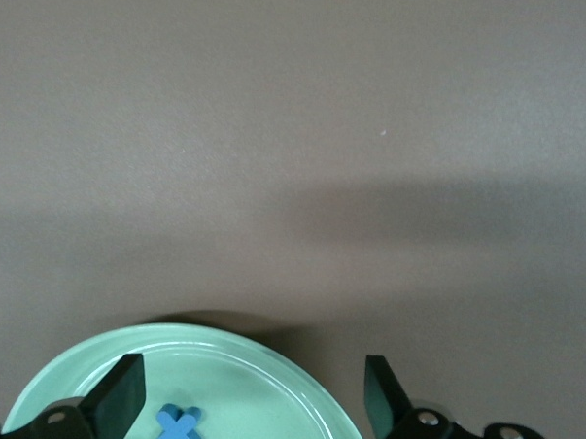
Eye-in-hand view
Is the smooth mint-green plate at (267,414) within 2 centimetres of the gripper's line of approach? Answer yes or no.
No

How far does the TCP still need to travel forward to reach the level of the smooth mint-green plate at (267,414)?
Roughly 3.3 centimetres ahead of the tips.

